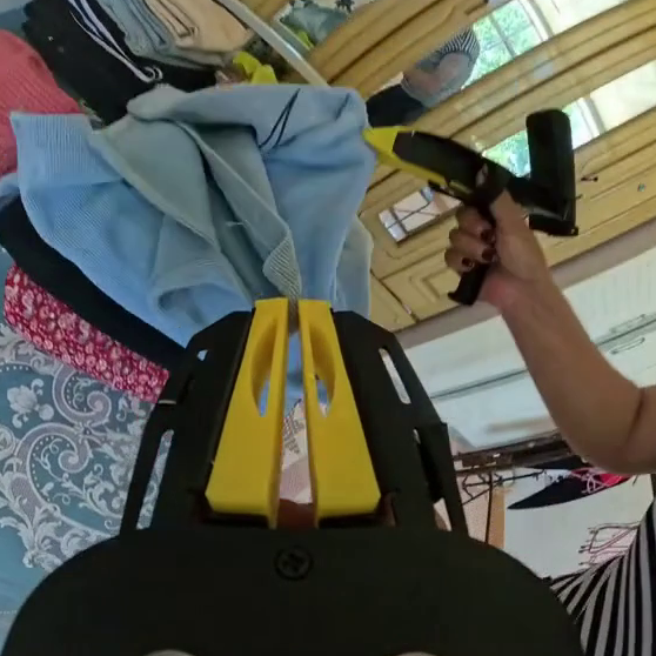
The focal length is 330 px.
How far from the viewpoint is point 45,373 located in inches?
12.16

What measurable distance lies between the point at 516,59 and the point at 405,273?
37.32 inches

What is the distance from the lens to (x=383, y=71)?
782 millimetres

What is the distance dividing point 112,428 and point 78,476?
0.079 meters

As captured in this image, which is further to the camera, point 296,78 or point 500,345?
point 500,345

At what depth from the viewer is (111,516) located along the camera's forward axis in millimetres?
319

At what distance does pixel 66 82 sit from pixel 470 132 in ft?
3.622

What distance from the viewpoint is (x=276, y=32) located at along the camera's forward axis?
0.683 meters

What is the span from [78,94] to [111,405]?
0.560 metres

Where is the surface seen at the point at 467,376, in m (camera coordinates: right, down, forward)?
(0.851, 0.298, 1.908)

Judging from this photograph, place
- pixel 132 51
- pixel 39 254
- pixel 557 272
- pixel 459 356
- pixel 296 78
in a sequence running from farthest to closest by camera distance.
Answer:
pixel 459 356 → pixel 557 272 → pixel 296 78 → pixel 132 51 → pixel 39 254

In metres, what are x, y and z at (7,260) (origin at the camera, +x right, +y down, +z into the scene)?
(-0.423, -0.087, 0.298)

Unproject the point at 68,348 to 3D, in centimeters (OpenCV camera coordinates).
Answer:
(-27.8, 2.5, 28.5)

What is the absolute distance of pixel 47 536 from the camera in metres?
0.249

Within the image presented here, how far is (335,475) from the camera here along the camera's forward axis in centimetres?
6.8

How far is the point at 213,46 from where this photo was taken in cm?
43.8

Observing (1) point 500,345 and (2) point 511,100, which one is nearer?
(2) point 511,100

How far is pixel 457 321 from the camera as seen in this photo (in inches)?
62.84

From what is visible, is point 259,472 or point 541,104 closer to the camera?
point 259,472

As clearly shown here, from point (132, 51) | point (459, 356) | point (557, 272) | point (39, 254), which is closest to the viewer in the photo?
point (39, 254)

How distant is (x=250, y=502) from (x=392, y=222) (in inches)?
51.49

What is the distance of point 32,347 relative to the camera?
30.2 cm

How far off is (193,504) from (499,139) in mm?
1233
